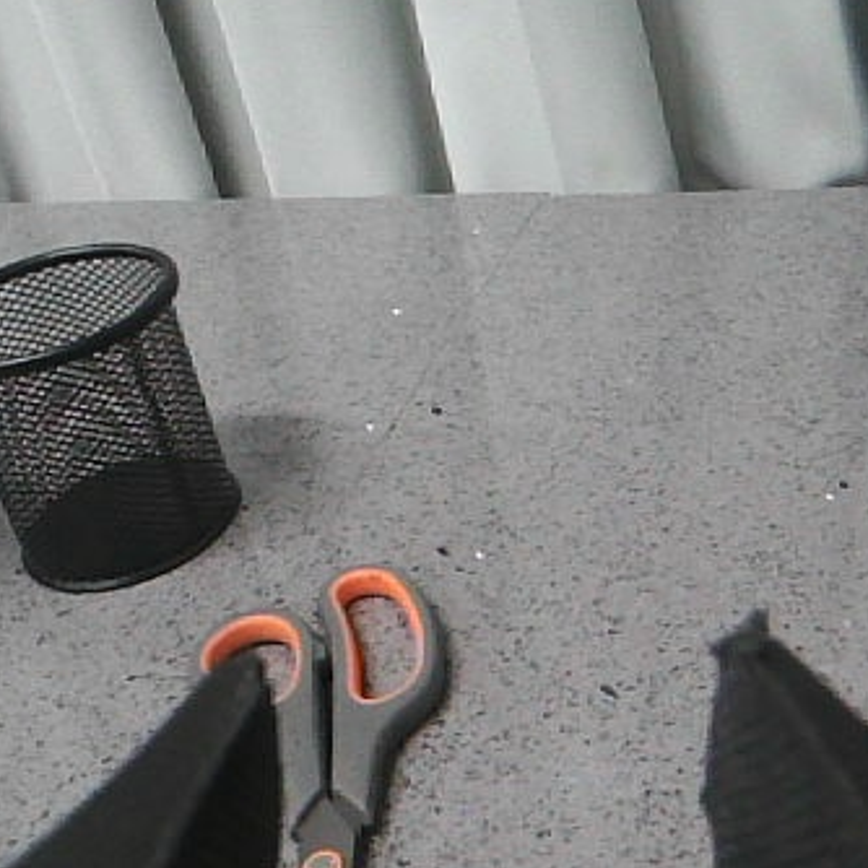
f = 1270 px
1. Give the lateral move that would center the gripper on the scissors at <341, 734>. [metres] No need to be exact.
0.04 m left
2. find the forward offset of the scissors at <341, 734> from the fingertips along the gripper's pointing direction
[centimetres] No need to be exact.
21 cm
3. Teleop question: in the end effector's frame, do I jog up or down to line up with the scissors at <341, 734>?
down
